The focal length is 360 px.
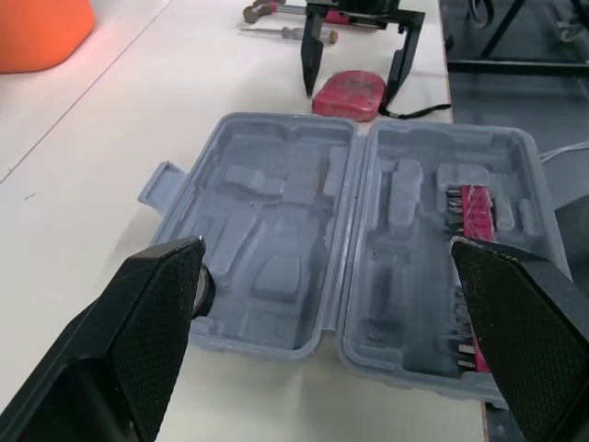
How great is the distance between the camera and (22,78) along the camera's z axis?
0.46 m

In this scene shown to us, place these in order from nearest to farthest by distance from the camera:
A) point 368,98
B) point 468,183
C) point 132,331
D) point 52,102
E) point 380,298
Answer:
point 132,331 < point 380,298 < point 468,183 < point 368,98 < point 52,102

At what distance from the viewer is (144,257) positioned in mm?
78

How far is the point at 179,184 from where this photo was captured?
0.27m

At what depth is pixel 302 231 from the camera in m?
0.25

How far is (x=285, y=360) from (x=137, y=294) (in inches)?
5.47

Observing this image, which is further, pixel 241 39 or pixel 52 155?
pixel 241 39

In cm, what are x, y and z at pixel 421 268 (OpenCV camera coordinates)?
(7.8, 2.9, 22.2)

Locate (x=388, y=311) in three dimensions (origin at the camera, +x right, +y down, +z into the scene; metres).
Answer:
(0.053, 0.052, 0.206)

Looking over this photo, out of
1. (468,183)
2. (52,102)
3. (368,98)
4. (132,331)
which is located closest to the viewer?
(132,331)

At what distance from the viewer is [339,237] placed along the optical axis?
0.755 ft

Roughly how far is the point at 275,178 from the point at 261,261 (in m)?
0.08

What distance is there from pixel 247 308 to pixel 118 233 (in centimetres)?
13.3

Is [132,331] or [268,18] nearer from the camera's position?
[132,331]

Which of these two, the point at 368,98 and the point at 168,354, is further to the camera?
the point at 368,98

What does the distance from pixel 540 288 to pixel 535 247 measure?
0.617 feet

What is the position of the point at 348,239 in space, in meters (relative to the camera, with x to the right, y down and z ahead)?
(0.034, 0.012, 0.230)

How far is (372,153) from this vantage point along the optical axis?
0.27 meters

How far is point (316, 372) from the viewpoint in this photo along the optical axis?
0.646ft

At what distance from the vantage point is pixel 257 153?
0.30 m

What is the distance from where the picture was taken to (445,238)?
23.4cm

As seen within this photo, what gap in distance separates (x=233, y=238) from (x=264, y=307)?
5.5 cm

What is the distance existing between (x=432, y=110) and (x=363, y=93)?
0.210 feet
